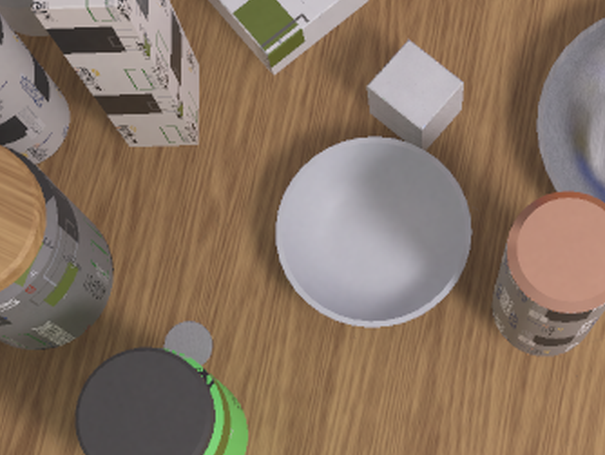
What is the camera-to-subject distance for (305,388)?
2.266ft

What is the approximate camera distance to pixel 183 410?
1.907ft

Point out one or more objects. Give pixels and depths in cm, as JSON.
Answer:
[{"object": "block", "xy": [415, 96], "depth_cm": 67.7}, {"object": "can", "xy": [560, 272], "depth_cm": 55.8}, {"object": "box", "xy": [116, 22], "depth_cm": 56.2}]

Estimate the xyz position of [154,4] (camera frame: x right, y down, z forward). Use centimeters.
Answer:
(-6.7, -10.2, 61.4)

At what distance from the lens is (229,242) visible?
713 mm

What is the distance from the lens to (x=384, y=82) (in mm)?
681

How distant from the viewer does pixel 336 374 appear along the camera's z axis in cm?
69.1

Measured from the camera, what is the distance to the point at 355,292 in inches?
27.34

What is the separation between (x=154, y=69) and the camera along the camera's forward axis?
61.6 centimetres

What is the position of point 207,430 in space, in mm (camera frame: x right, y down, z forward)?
(-41, 88, 580)

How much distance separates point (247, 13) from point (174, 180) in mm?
97

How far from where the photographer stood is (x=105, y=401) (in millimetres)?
585
